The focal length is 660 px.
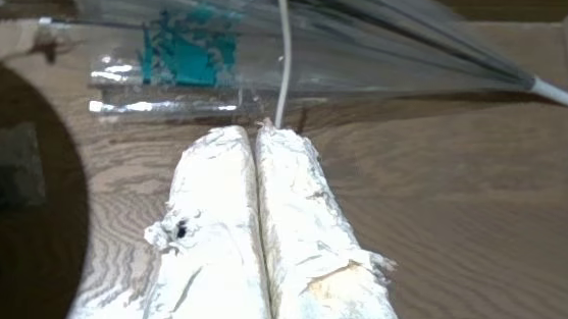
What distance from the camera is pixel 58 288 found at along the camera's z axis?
2.377 feet

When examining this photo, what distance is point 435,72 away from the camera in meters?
0.793

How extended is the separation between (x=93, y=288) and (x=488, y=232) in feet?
1.524

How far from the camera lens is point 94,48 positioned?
2.360 feet

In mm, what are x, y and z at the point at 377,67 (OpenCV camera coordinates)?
(102, -103, 771)

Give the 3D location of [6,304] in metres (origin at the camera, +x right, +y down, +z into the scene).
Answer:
(-0.318, 0.166, 0.714)

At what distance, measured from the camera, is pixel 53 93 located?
0.810m

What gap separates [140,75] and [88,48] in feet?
0.588

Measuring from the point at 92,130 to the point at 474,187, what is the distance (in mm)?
468

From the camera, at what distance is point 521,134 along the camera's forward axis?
0.849 metres

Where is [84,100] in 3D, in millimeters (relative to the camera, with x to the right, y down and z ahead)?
(-254, -75, 810)

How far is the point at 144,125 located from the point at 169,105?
8.8cm

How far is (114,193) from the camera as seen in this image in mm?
770

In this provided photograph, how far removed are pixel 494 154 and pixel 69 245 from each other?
1.707ft

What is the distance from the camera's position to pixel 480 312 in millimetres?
773

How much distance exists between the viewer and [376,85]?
0.779 m

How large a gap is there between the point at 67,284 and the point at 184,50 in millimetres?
298

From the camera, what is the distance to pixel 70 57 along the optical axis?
0.830 meters
